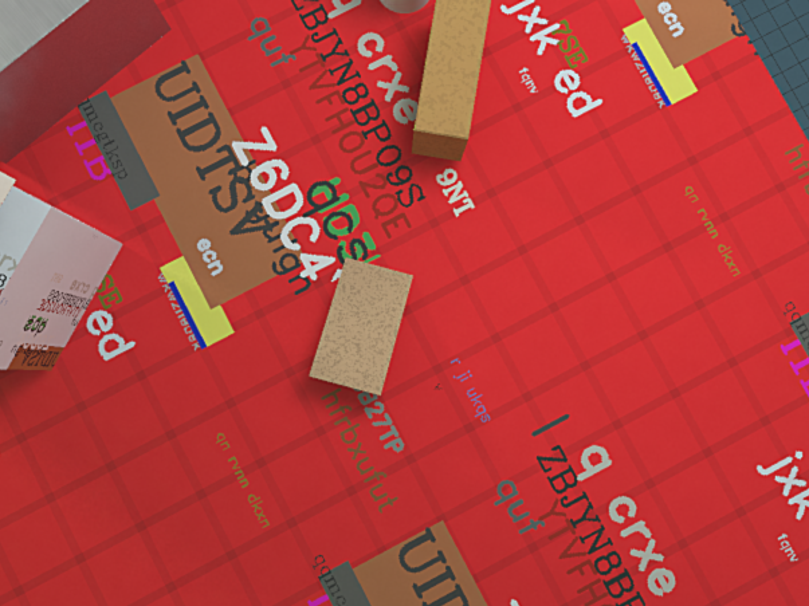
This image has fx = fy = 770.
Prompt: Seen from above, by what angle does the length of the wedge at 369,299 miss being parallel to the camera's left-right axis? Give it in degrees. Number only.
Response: 75

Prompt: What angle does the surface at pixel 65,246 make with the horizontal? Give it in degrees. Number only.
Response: 90

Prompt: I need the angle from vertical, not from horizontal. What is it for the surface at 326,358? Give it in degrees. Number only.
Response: 72

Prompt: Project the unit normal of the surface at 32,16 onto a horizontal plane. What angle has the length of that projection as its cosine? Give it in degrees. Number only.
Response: 90

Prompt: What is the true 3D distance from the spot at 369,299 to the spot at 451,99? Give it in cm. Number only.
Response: 12.0

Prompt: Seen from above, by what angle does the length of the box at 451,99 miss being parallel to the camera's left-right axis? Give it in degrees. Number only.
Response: 81

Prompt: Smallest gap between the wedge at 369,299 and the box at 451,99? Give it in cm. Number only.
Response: 7.1

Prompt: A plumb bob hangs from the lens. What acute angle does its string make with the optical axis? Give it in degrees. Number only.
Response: 6

